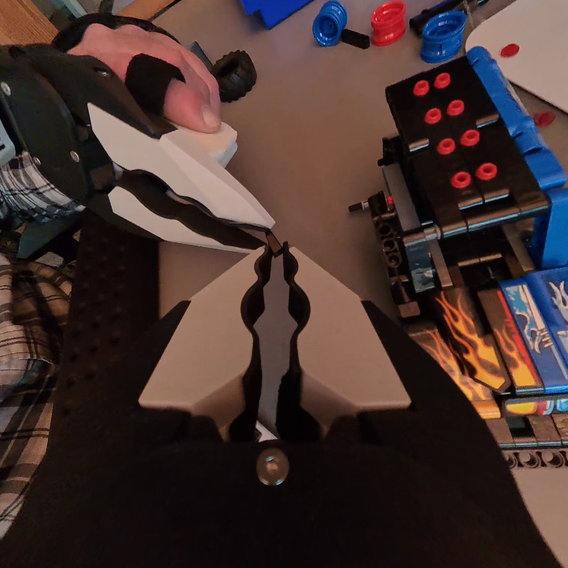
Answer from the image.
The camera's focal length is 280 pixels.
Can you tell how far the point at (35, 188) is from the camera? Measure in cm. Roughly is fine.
Its depth is about 30cm.

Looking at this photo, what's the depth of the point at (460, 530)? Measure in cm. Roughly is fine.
Maybe 4cm.

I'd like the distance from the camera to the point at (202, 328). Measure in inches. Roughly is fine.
3in from the camera.

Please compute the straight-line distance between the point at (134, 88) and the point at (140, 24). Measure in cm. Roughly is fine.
Around 8cm, point to point.

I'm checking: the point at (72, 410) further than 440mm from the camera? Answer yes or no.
No

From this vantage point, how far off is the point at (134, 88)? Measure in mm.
About 133mm.

